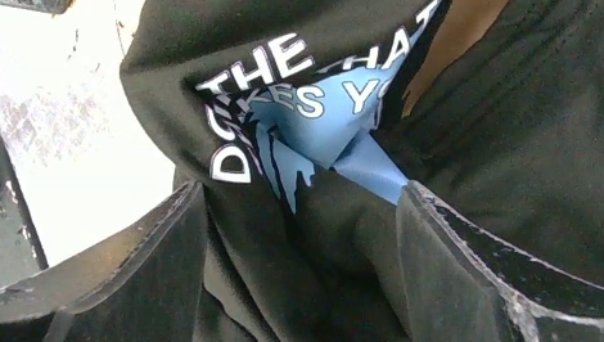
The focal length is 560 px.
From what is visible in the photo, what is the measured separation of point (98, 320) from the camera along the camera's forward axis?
74mm

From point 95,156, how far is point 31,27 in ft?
0.395

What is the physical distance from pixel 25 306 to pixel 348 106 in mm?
107

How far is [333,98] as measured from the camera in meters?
0.157

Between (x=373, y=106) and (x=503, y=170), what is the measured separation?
6.4cm

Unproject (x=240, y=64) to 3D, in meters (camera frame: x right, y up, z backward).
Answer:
(-0.016, 0.028, -0.145)

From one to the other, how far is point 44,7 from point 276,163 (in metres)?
0.078

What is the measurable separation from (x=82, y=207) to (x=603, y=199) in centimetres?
26.1

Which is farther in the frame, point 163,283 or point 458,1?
point 458,1

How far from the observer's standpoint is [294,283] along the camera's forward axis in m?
0.169

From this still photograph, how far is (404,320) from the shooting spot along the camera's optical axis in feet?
0.619

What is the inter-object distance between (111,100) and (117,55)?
27 mm

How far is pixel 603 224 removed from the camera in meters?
0.171

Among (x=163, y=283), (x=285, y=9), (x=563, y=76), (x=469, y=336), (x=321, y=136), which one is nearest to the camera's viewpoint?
(x=469, y=336)

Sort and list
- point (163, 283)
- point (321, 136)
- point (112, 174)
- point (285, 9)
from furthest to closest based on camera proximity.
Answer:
point (112, 174)
point (321, 136)
point (285, 9)
point (163, 283)

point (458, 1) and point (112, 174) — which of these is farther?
point (112, 174)

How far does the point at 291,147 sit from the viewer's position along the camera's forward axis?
0.173 meters

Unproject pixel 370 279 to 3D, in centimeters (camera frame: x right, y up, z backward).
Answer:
(2.3, -3.6, -18.9)

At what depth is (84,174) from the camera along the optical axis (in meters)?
0.320

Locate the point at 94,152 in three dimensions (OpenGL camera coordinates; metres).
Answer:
(-0.119, 0.011, -0.319)

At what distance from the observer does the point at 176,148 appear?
0.480 feet

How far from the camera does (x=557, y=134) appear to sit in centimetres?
18.7
